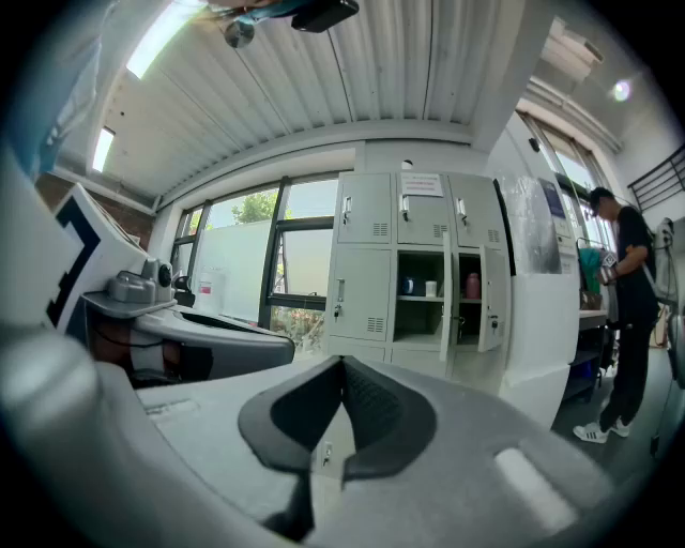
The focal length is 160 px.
Prompt: What distance is the white cup at (430, 287) from the camera at? [inches]
Response: 28.8 in

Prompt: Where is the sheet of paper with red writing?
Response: It is on the upper part of the middle locker door in the top row.

Prompt: As seen in the photo, which lies farther from the camera: pixel (304, 310) or pixel (413, 265)?
Response: pixel (304, 310)

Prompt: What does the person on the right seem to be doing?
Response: The person is standing at a table or bench and handling something in their hands.

Prompt: Looking at this photo, would you say pixel (409, 142) is nearer to the camera than the pink bottle at (472, 285)?
Response: no

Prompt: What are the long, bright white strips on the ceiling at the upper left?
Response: Ceiling lights

Prompt: dist the pink bottle at (472, 285) to pixel (413, 265)? [inches]
Response: 15.8 in

